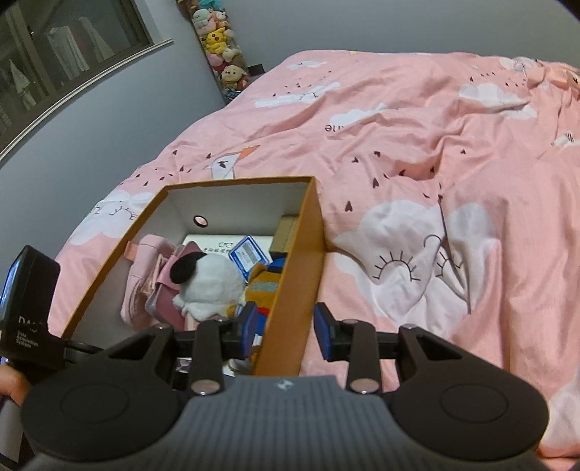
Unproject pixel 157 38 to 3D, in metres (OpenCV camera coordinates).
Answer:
(-0.833, -1.351, 1.242)

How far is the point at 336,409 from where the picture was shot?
4.7 centimetres

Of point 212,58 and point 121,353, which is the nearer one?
point 121,353

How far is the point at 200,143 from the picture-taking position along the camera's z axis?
0.579 metres

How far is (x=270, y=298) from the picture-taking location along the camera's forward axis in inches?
10.28

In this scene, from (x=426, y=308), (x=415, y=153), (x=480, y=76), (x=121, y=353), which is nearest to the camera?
(x=121, y=353)

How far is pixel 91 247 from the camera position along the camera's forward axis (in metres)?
0.320

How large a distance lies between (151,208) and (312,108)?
0.404 meters

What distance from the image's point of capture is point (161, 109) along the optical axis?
141.9cm

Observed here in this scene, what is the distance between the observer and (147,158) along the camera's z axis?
55.70 inches

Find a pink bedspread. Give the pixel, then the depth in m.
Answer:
[417, 145], 0.369 m

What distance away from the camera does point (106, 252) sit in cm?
32.1

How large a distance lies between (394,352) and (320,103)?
1.891ft

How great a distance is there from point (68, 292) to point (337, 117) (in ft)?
1.857

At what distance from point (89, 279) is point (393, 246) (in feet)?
1.251

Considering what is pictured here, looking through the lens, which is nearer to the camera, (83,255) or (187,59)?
(83,255)

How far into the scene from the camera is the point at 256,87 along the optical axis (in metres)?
0.788

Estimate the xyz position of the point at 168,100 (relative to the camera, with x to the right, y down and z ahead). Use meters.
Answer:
(-0.746, -0.921, 1.436)
